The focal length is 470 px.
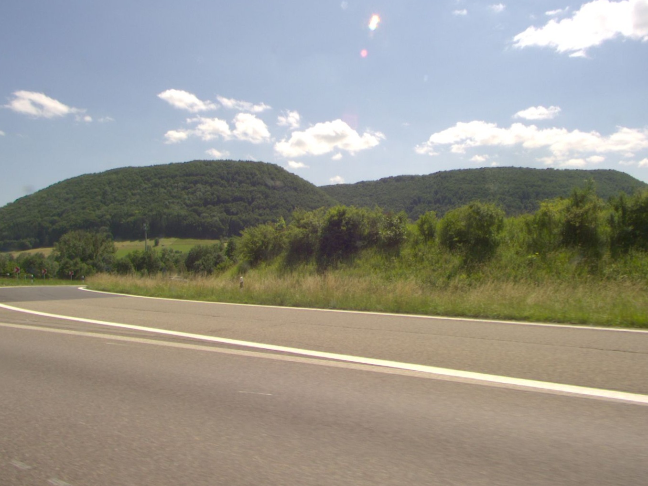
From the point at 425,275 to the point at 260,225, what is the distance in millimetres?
16600

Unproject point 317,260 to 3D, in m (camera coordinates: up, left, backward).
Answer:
(-1.18, 0.45, -32.14)

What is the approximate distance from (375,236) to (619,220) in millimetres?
13802

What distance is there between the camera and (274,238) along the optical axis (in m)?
37.3

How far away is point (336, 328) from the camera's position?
10910 mm

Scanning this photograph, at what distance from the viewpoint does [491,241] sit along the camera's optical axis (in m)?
27.7

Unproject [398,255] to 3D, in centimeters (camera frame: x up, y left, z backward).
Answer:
(-78, -470, -2954)

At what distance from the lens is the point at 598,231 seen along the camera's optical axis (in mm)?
25041

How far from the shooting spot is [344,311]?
578 inches

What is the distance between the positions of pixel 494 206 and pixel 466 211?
1742 millimetres

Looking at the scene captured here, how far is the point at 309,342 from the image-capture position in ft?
28.9

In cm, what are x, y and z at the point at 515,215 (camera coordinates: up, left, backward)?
(161, -1169, -2890)

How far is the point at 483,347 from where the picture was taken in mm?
8264

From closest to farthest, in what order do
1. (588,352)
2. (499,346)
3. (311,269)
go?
(588,352) → (499,346) → (311,269)

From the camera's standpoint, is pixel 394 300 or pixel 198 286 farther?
pixel 198 286

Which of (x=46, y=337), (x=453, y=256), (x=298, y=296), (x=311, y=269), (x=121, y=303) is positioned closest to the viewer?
(x=46, y=337)

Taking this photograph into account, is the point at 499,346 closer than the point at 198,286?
Yes

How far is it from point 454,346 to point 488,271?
1775 cm

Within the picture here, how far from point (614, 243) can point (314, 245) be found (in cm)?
1796

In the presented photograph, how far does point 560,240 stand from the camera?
1000 inches

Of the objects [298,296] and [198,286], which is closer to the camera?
[298,296]

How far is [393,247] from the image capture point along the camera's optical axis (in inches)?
1204

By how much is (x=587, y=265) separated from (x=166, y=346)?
21912 millimetres
